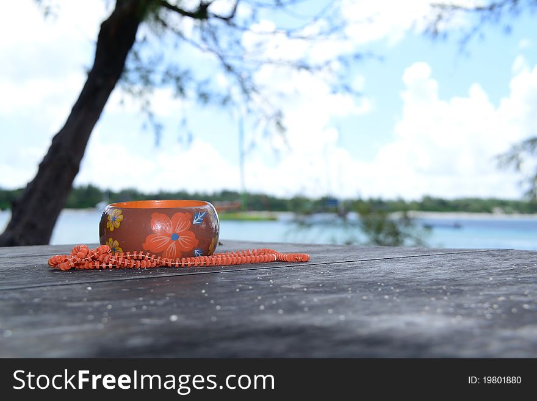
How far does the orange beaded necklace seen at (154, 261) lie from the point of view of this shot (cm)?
53.6 cm or so.
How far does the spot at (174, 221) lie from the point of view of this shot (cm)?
54.6 cm or so.
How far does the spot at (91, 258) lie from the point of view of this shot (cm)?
53.6 cm or so.
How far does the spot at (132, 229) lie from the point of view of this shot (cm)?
54.4 cm or so.
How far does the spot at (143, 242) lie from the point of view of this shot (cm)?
54.3 cm or so.
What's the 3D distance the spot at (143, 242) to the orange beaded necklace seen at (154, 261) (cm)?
1.6 cm or so.
